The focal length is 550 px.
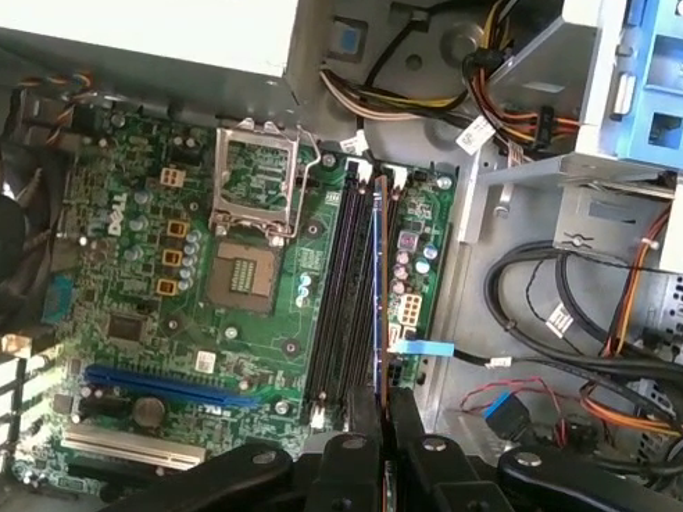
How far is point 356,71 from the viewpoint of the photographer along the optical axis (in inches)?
13.31

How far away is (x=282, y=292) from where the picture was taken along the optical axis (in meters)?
0.342

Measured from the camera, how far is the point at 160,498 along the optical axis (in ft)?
0.306

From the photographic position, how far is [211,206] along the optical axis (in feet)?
1.106

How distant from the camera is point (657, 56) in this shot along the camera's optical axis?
0.182m

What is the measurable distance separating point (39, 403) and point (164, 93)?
0.215 meters

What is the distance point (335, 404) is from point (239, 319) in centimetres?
7.9

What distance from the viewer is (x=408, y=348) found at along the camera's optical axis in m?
0.325

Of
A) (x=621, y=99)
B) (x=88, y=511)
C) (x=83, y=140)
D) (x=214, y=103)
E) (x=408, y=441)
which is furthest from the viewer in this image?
(x=88, y=511)

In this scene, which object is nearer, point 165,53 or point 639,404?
point 165,53

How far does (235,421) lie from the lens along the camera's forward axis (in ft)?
1.151

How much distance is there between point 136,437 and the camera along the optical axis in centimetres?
34.9

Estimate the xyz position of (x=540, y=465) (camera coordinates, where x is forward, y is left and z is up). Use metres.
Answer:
(0.107, -0.039, -0.041)

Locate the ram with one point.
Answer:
(378,299)

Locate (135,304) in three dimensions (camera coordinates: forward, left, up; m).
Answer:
(0.344, 0.129, -0.030)

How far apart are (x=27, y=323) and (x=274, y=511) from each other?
231 millimetres

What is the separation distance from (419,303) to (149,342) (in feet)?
0.561

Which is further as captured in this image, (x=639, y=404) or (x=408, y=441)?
(x=639, y=404)
